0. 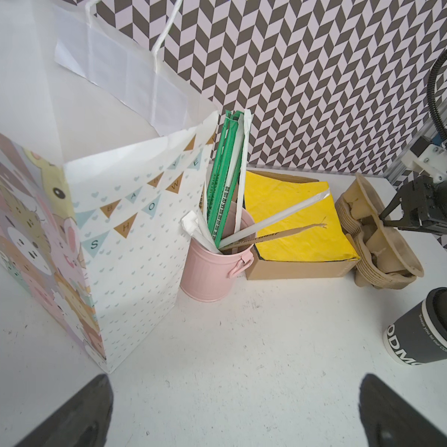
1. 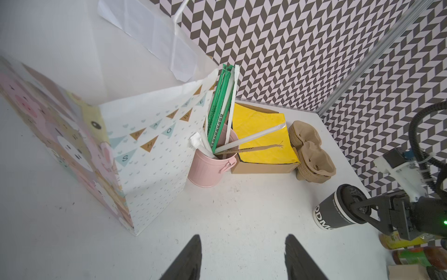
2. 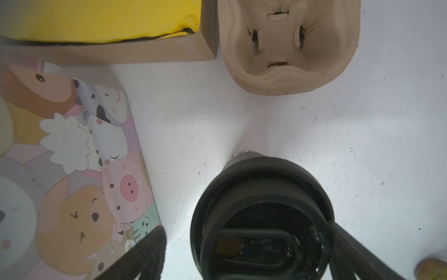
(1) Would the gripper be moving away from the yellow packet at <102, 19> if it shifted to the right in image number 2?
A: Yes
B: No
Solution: A
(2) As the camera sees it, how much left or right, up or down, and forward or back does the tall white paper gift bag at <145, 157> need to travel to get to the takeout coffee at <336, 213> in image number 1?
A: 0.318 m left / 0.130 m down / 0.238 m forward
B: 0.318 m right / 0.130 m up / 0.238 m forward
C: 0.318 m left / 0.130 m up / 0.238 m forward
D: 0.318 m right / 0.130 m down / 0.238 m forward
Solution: D
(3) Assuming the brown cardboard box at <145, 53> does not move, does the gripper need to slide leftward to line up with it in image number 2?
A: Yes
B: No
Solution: A
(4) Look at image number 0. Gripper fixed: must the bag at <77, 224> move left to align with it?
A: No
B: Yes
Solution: A
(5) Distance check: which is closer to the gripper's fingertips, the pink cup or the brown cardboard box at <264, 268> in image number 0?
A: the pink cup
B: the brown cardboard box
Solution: A
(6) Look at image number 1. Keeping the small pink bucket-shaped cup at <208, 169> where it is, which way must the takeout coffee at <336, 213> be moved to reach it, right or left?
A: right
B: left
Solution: B
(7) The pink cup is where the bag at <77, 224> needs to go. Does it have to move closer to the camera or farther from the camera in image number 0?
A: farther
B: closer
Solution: A
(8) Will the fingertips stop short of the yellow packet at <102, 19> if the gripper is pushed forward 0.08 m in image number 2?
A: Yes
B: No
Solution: A
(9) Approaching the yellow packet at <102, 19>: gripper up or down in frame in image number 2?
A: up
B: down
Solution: A
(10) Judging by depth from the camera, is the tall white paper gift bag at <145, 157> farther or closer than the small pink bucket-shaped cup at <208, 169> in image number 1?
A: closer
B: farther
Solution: A
